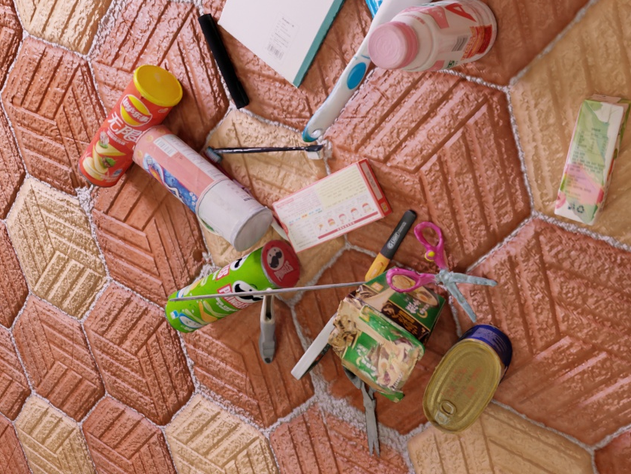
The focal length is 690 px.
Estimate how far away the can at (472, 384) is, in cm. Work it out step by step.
Edge pixels: (498, 328), (434, 425)
Physical size parallel to the image plane ~ 14.3 cm
Apparent size = sqrt((498 - 434)**2 + (425 - 328)**2) = 116 px
Distance from the camera = focal length * physical size / apparent size = 690 * 14.3 / 116 = 85.1 cm
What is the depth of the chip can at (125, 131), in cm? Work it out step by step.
Edge pixels: (166, 69), (94, 184)
Physical size parallel to the image plane ~ 20.1 cm
Apparent size = sqrt((166 - 94)**2 + (184 - 69)**2) = 136 px
Distance from the camera = focal length * physical size / apparent size = 690 * 20.1 / 136 = 102.0 cm
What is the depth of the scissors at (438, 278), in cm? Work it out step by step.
Edge pixels: (390, 269), (474, 322)
Physical size parallel to the image plane ~ 11.8 cm
Apparent size = sqrt((474 - 390)**2 + (322 - 269)**2) = 99 px
Distance from the camera = focal length * physical size / apparent size = 690 * 11.8 / 99 = 82.2 cm
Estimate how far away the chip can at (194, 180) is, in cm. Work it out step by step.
Edge pixels: (140, 136), (261, 237)
Physical size parallel to the image plane ~ 21.9 cm
Apparent size = sqrt((261 - 140)**2 + (237 - 136)**2) = 158 px
Distance from the camera = focal length * physical size / apparent size = 690 * 21.9 / 158 = 95.6 cm
